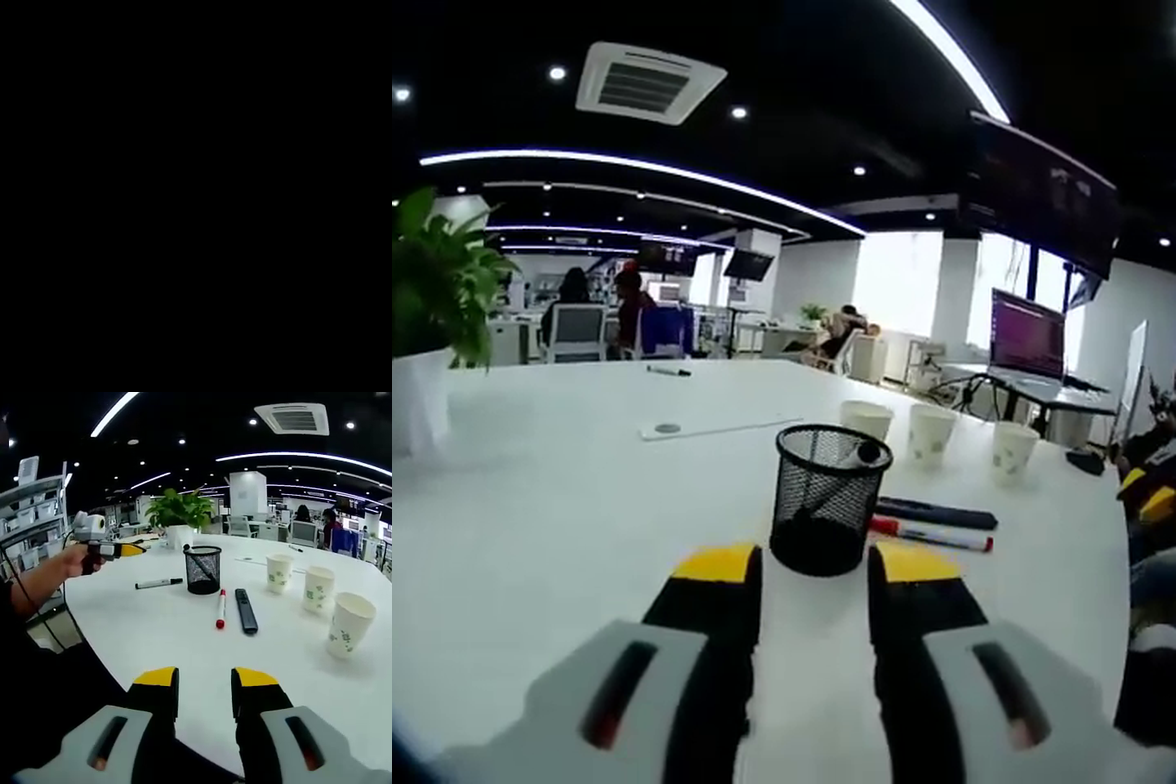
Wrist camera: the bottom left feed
For this image, determine the depth of the potted plant at pixel (x=180, y=515). I need it in cm. Reply in plain English. From where the picture was taken, the potted plant at pixel (x=180, y=515) is about 77.3 cm away.
What is the depth value of the black laser pointer at pixel (x=246, y=611)? I need it in cm. Reply in plain English. Judging by eye, the black laser pointer at pixel (x=246, y=611) is 30.0 cm from the camera.
Which one is more in the foreground, the white table at pixel (x=170, y=637) or the red-capped whiteboard marker at pixel (x=221, y=609)? Reply in plain English. Of the white table at pixel (x=170, y=637) and the red-capped whiteboard marker at pixel (x=221, y=609), the lower depth value goes to the white table.
i need the depth for the black marker at pixel (x=157, y=584)
I need it in cm. Reply in plain English. Relative to the camera, the black marker at pixel (x=157, y=584) sits at a depth of 45.9 cm.
Ranking the spot at (x=204, y=584) and the spot at (x=298, y=494) by distance from the camera, which comes out farther? Reply in plain English. Of the spot at (x=204, y=584) and the spot at (x=298, y=494), the one with the larger depth is the spot at (x=298, y=494).
